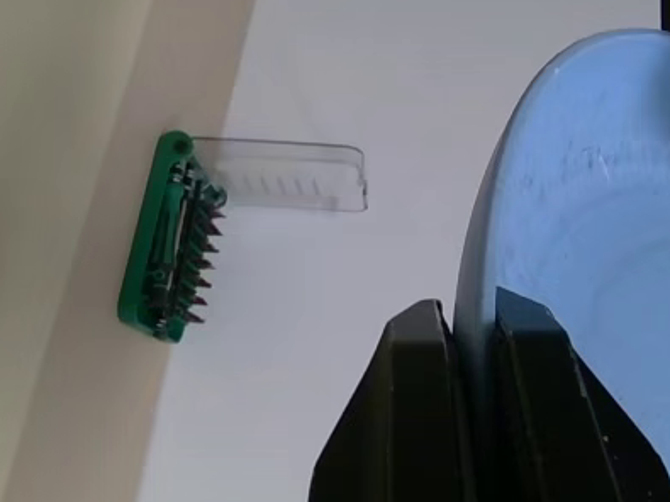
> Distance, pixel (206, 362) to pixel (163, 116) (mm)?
217
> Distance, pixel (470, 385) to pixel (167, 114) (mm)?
509
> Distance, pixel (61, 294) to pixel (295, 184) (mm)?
251
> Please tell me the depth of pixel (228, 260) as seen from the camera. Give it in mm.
639
